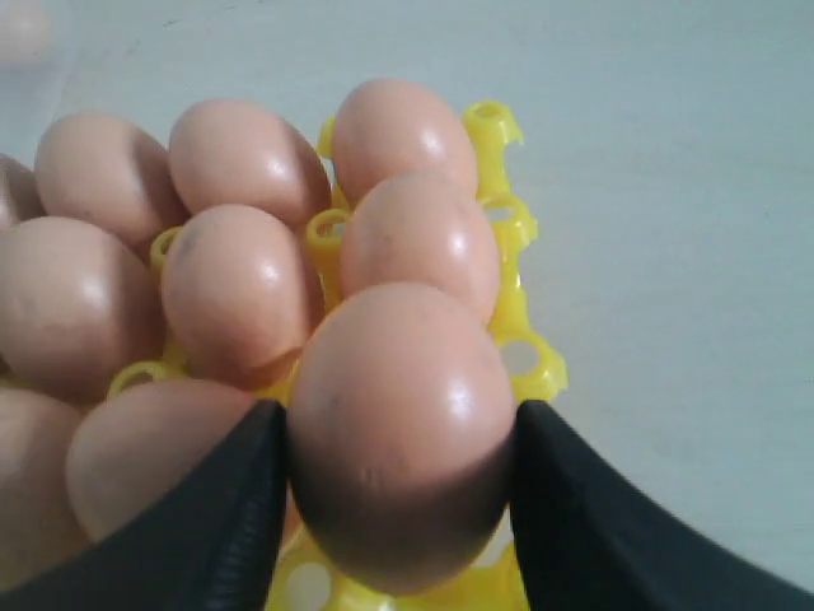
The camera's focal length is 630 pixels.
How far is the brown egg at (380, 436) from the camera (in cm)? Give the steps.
Real size ≈ 3.7 cm
Edge pixels: (287, 430), (511, 445)
Apparent size = sqrt((511 - 287)^2 + (445 - 430)^2) = 225 px
Distance from the camera = focal length * real size / apparent size = 630 * 3.7 / 225 = 10.4 cm
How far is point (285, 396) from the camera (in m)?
0.151
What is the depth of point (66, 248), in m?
0.158
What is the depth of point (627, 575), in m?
0.065
